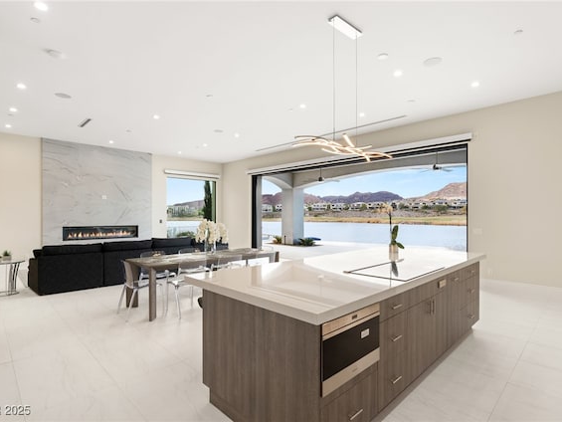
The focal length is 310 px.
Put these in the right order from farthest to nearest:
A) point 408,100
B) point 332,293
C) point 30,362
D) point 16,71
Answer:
point 408,100 > point 16,71 > point 30,362 > point 332,293

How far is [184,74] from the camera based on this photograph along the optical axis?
13.8ft

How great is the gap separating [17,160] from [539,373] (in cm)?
1013

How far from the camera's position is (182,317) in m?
3.90

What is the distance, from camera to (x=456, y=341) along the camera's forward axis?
277cm

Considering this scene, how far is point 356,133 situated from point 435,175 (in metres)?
3.42

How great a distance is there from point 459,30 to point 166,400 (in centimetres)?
420

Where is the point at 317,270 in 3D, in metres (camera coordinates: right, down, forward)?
(0.28, 0.44, 2.30)

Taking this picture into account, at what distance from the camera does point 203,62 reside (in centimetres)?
386

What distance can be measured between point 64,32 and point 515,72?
541 cm

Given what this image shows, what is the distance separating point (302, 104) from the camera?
17.2ft

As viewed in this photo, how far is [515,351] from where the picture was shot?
9.04 feet

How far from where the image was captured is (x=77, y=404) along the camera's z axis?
214cm

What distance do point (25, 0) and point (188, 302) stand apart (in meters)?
3.80

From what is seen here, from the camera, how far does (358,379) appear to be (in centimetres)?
159

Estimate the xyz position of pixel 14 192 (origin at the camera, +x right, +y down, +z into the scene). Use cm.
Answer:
(-631, -44, 755)

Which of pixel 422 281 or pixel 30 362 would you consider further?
pixel 30 362

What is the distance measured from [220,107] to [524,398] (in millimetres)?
5409

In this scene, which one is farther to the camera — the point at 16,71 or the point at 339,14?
the point at 16,71

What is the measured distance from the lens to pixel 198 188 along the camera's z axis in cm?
1117

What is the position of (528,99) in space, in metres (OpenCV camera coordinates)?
(4.04, -1.82, 4.86)

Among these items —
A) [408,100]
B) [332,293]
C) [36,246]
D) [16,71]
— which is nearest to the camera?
[332,293]

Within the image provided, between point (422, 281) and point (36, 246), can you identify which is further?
point (36, 246)
